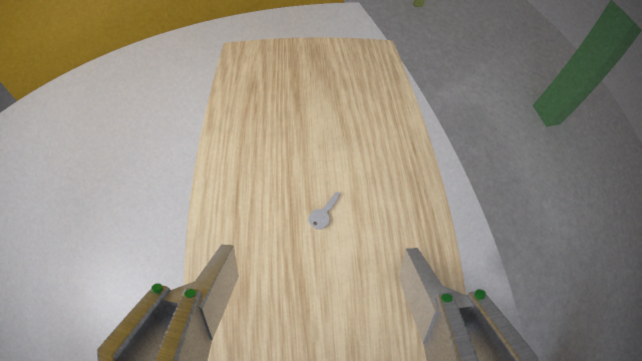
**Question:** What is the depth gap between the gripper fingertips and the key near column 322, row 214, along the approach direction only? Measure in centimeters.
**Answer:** around 12.6 centimeters

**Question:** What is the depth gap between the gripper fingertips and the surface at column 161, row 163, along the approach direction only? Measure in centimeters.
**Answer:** around 16.0 centimeters

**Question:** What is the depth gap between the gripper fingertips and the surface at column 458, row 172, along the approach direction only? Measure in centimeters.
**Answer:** around 17.1 centimeters

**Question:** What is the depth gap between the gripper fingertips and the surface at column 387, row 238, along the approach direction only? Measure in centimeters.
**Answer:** around 11.5 centimeters

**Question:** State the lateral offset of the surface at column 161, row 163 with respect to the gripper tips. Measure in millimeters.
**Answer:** 184 millimeters to the left

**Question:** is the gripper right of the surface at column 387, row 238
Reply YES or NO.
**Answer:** NO

